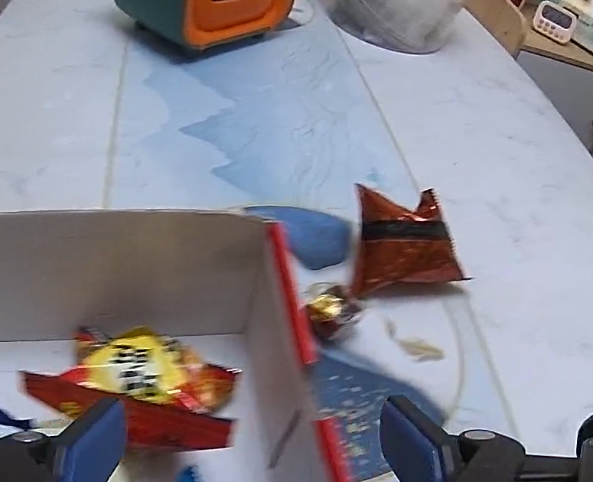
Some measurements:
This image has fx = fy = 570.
Prompt: From the camera, how far is point column 342, row 398, in millimetres? No need to be exact.
Response: 369mm.

Prompt: What's the depth of point column 535, row 98 in this frame, in millimetres? No need to be exact.
Response: 787mm.

Prompt: Of point column 282, row 363 and point column 480, row 271, which lies nearer to the camera?
Response: Point column 282, row 363.

Prompt: Estimate the distance that separates point column 282, row 363 and point column 275, row 3. [millimetres] No need to be exact.
Response: 525mm.

Prompt: does point column 239, row 477 sit further than 200mm away from the lens
Response: Yes.

